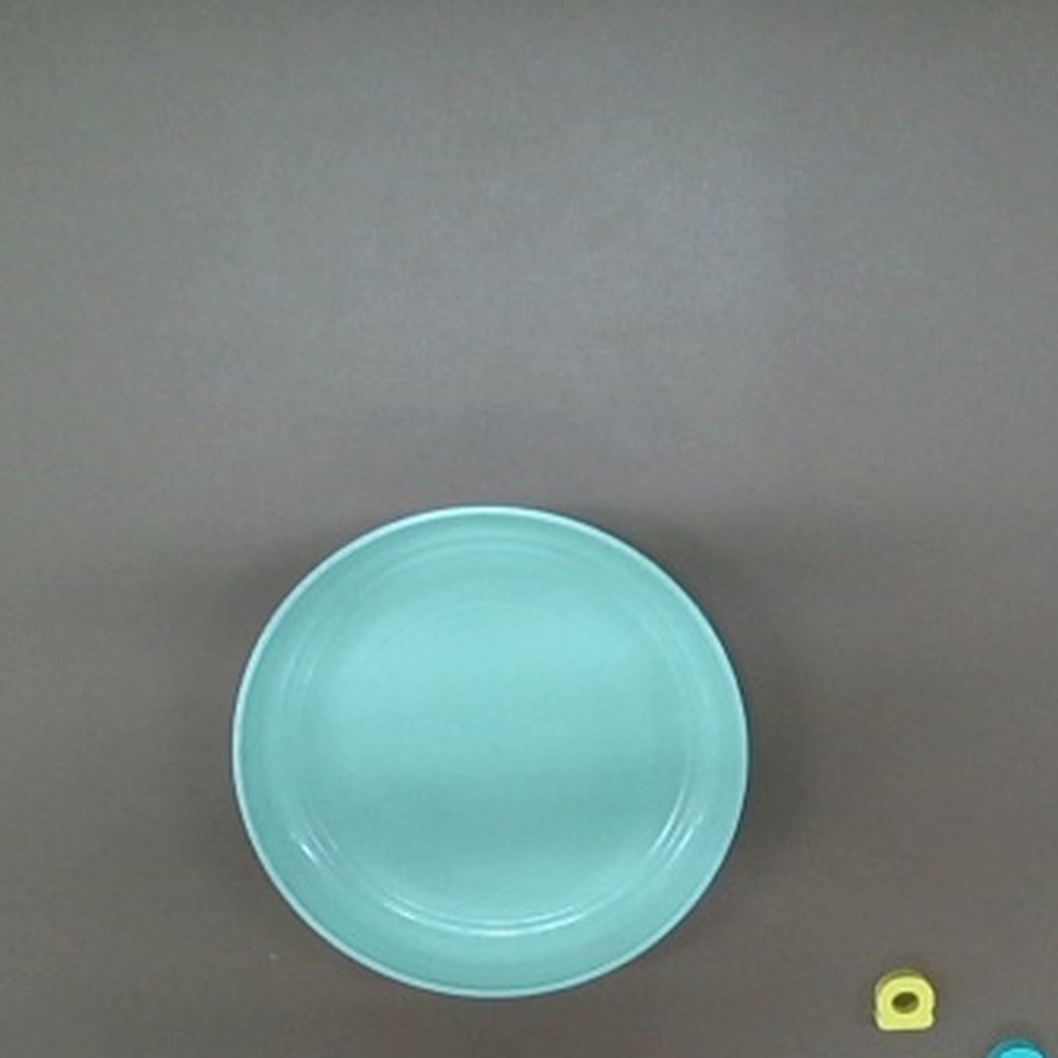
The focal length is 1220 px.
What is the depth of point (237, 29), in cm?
43.2
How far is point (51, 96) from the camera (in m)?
0.436
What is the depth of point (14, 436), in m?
0.465
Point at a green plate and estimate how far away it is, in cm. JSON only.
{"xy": [492, 735], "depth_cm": 49.2}
